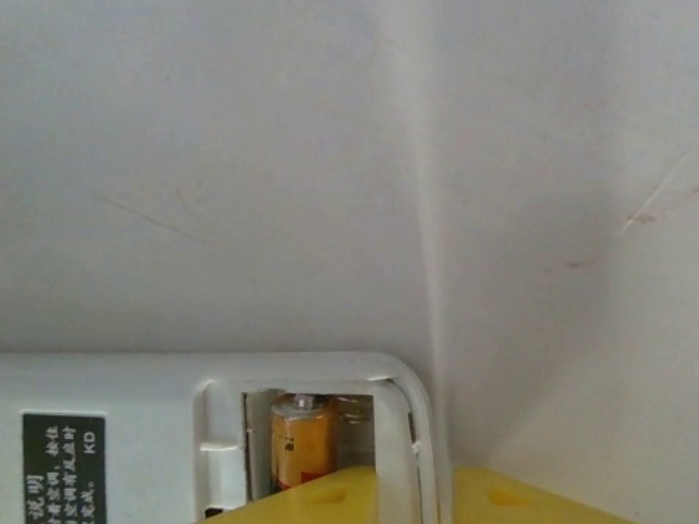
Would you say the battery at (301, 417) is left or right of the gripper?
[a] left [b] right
[a] left
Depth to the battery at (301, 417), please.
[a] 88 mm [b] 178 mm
[a] 88 mm
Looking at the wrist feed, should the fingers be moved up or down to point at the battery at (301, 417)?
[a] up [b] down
[a] up
